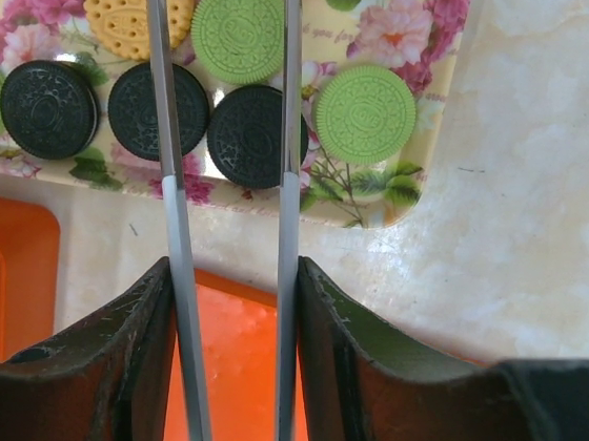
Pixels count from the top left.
[request] Were the wrist camera rolled upside down about its lens axis, would the orange cookie at pixel (115, 6) show up to the right or left of the black cookie at pixel (245, 122)?
Options: left | right
[reply] right
[request] Moving the black cookie at pixel (245, 122) only sideways to close the gap with the orange cookie at pixel (115, 6), does it go left or right?
Options: right | left
[reply] left
[request] With the camera held level facing south, which way from centre lies the floral tray at pixel (385, 19), west or east?
Options: west | east
[reply] west
